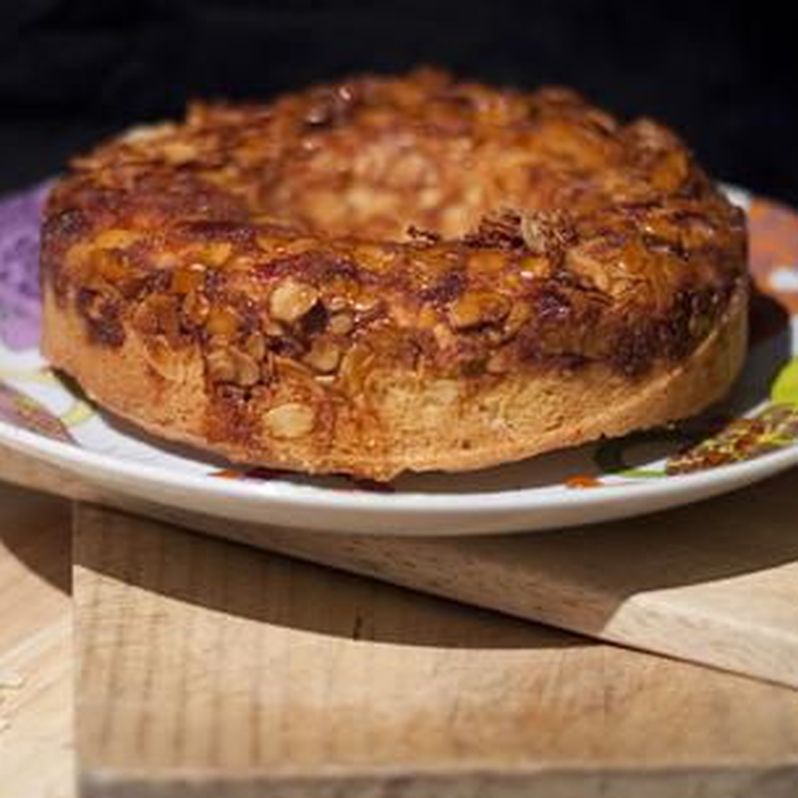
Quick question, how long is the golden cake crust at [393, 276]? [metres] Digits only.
0.232

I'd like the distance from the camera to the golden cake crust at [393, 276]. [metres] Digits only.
0.873

